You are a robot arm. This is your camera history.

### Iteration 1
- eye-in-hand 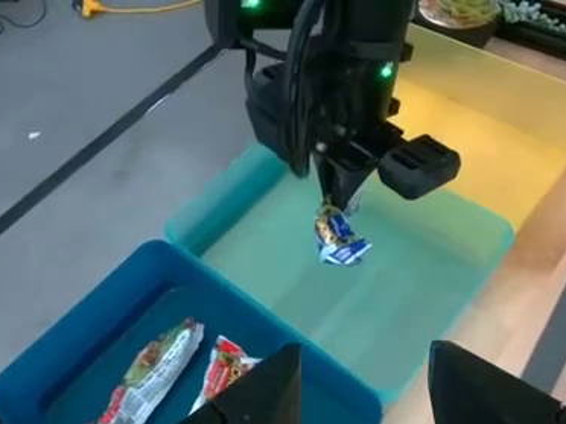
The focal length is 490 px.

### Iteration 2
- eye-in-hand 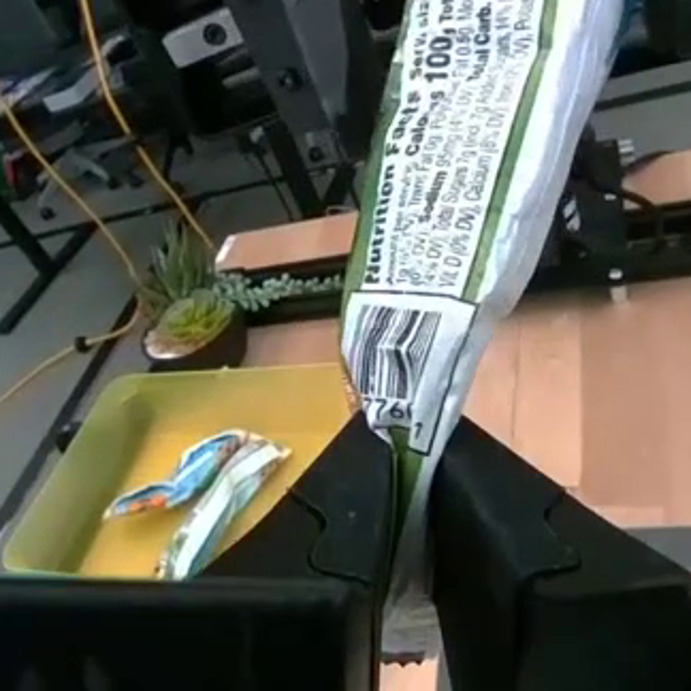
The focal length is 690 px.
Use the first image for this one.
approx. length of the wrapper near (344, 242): 5.3 centimetres.
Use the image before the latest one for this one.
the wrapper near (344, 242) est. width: 3.5 centimetres.
